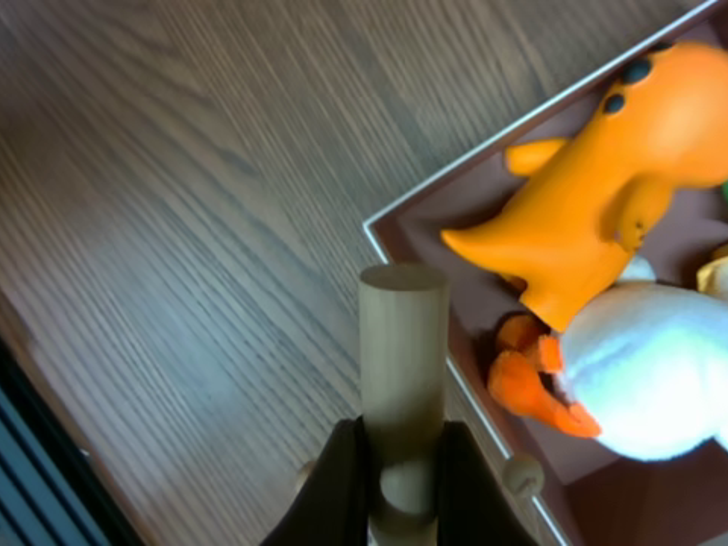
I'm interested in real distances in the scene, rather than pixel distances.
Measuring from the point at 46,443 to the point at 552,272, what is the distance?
1.075ft

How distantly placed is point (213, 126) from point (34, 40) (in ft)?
0.396

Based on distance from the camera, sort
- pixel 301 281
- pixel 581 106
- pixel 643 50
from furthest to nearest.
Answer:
pixel 301 281 → pixel 581 106 → pixel 643 50

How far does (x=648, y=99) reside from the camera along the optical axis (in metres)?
0.191

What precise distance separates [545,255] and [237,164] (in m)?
0.181

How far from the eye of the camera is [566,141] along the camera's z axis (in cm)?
23.1

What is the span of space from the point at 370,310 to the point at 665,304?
0.553 ft

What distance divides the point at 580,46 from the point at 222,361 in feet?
0.888

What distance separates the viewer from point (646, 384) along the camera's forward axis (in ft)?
0.627

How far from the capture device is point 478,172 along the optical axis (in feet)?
0.859

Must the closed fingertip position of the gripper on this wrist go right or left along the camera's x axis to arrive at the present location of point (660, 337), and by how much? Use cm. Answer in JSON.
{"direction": "right", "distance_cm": 11.2}

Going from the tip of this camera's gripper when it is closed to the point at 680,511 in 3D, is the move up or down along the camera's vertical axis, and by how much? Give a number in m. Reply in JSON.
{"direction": "down", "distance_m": 0.074}

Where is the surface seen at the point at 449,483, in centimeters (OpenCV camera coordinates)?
(1.2, 2.9, 6.8)

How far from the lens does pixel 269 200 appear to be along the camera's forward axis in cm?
28.9

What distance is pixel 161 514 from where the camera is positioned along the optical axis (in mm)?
335

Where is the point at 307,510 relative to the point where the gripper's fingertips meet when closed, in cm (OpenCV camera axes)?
(-1.4, -0.5, -3.2)

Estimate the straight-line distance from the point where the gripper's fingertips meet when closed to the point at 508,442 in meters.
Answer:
0.131

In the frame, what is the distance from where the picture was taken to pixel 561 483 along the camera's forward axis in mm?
279

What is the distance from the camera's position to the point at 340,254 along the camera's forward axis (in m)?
0.286

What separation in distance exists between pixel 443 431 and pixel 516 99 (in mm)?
219

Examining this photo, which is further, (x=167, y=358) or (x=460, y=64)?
(x=167, y=358)

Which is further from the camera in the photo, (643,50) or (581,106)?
(581,106)

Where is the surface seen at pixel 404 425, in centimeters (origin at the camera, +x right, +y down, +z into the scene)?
(0.7, 2.6, 8.3)

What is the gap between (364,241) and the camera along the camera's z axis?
0.925 feet

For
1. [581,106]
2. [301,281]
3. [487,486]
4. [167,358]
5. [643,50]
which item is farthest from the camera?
[167,358]

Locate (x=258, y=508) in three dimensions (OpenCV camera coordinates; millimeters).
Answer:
(-67, 151, 320)

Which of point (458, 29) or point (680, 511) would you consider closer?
point (680, 511)
